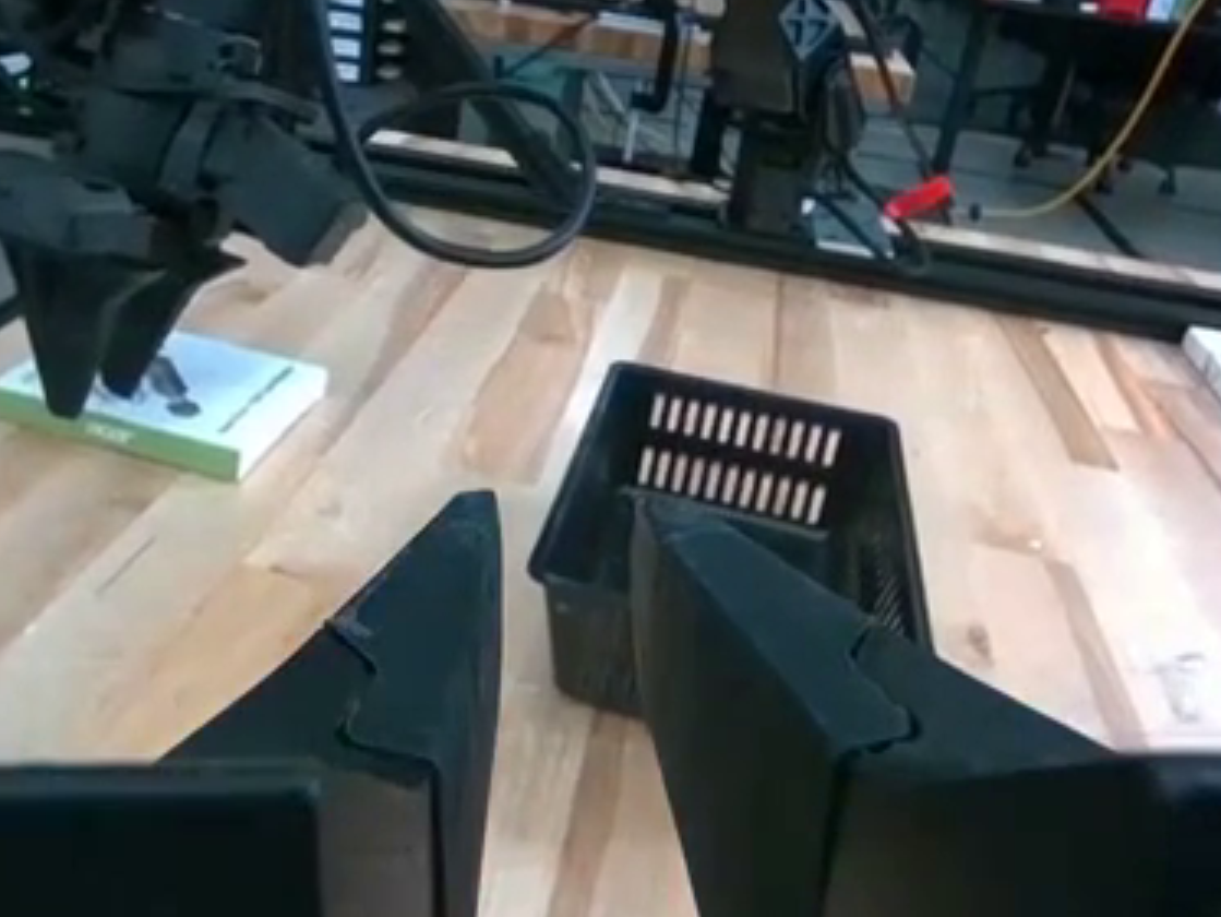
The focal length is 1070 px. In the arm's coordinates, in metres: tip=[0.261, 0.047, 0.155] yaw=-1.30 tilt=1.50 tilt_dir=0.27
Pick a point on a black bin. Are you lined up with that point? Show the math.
Black bin: at (787, 460)
Where the gripper would land if lowered straight down: below the image
Error right in the image ≈ 0.115 m
Error up in the image ≈ 0.277 m
Image right, in the arm's axes = (cos(yaw), sin(yaw)) = (cos(-1.30), sin(-1.30)) = (0.267, -0.964)
Image up, in the arm's axes = (-sin(yaw), cos(yaw)) = (0.964, 0.267)
Move = error right × image right + error up × image up = 0.115 × (0.267, -0.964) + 0.277 × (0.964, 0.267) = (0.298, -0.037) m
Target = tip + move = (0.261, 0.047) + (0.298, -0.037) = (0.559, 0.010) m
Length of the move = √(0.298² + (-0.037)²) = 0.300 m
Lined up (within 0.02 m)? 0.300 ≥ 0.02, so no
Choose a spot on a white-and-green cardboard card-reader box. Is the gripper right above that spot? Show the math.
White-and-green cardboard card-reader box: at (204, 420)
Where the gripper would land if lowered straight down: below the image
Error right in the image ≈ -0.117 m
Error up in the image ≈ 0.290 m
Image right, in the arm's axes = (cos(yaw), sin(yaw)) = (cos(-1.30), sin(-1.30)) = (0.267, -0.964)
Image up, in the arm's axes = (-sin(yaw), cos(yaw)) = (0.964, 0.267)
Move = error right × image right + error up × image up = -0.117 × (0.267, -0.964) + 0.290 × (0.964, 0.267) = (0.248, 0.190) m
Target = tip + move = (0.261, 0.047) + (0.248, 0.190) = (0.509, 0.237) m
Length of the move = √(0.248² + 0.190²) = 0.312 m
Lined up (within 0.02 m)? 0.312 ≥ 0.02, so no
